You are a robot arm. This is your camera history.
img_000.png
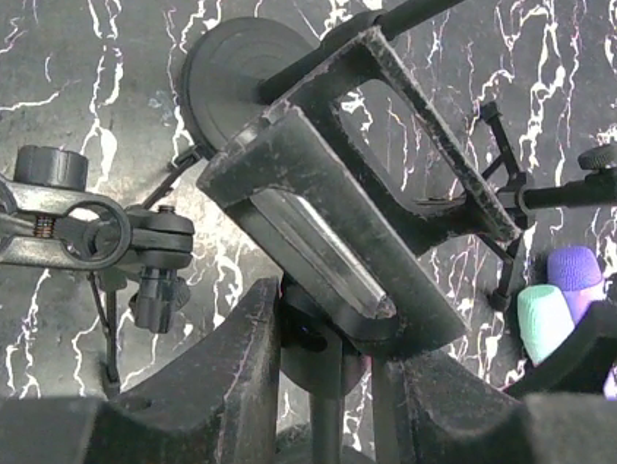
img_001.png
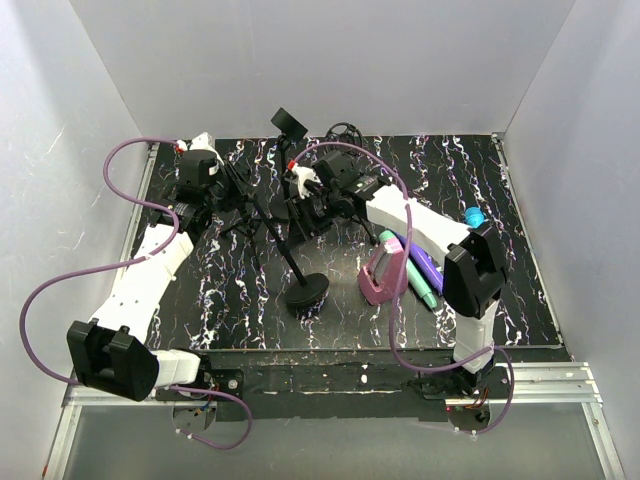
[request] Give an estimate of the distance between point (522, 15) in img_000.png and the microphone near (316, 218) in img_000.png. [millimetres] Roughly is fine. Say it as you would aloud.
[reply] five hundred twelve millimetres
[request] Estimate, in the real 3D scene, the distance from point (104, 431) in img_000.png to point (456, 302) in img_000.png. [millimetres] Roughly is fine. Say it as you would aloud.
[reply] four hundred sixty-five millimetres
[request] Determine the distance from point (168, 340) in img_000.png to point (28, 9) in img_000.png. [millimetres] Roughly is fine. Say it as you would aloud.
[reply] two hundred twelve millimetres
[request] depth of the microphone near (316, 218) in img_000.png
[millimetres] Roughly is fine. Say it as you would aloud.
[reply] ninety-nine millimetres
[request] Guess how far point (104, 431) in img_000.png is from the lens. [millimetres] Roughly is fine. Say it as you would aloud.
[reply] thirty-five millimetres
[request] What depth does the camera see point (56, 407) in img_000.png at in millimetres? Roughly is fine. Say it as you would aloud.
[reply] thirty-five millimetres
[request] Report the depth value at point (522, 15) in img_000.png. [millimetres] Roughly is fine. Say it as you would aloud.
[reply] five hundred twenty-six millimetres
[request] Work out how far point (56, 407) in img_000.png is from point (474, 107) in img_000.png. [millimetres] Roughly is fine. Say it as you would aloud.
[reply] five hundred millimetres
